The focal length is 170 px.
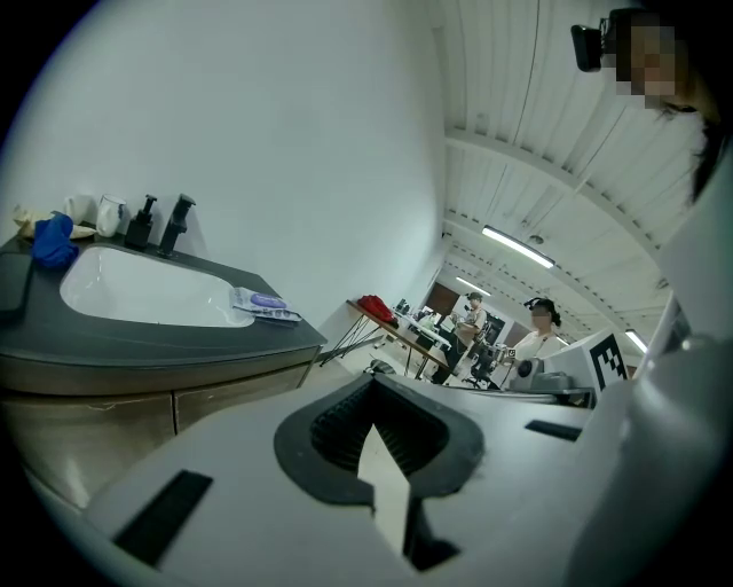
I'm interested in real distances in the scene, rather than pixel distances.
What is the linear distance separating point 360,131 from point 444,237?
152.26 inches

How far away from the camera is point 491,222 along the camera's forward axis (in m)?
2.596

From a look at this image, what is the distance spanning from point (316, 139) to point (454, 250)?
179.71 inches

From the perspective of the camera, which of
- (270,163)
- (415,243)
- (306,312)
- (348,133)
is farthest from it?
(415,243)

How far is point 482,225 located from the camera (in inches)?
111.45

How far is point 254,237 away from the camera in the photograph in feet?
2.016

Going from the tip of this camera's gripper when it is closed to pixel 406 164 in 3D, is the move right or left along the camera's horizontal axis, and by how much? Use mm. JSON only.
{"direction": "right", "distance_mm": 306}

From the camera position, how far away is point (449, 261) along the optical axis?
462.3cm

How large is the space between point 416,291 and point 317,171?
3463 mm

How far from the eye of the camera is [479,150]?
4.441 feet

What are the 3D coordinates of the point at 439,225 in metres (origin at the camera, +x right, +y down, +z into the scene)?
(1.412, -1.329, 3.164)

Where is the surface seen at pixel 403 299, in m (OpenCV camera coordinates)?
(0.666, 0.144, 3.184)

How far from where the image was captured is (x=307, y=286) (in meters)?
1.040

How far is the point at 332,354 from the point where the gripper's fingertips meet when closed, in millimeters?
1875

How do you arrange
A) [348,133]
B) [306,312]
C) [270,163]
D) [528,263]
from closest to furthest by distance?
[270,163]
[348,133]
[306,312]
[528,263]

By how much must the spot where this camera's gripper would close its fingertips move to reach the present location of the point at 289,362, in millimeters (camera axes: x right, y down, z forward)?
(-211, 129, 295)

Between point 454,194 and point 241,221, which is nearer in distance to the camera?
point 241,221

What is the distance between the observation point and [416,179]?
1496 millimetres

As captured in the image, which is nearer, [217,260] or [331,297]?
[217,260]

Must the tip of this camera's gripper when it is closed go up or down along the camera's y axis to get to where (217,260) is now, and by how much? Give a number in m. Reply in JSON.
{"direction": "up", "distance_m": 0.171}

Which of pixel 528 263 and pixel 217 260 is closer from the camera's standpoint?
pixel 217 260

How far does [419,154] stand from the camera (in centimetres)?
130.3

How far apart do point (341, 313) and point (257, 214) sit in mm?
1171

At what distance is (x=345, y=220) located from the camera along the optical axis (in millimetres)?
1021

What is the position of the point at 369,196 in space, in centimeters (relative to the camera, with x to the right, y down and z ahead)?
(0.9, -64.7, 108.2)

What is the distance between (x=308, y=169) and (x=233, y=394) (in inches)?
32.83

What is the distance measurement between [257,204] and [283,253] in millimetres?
273
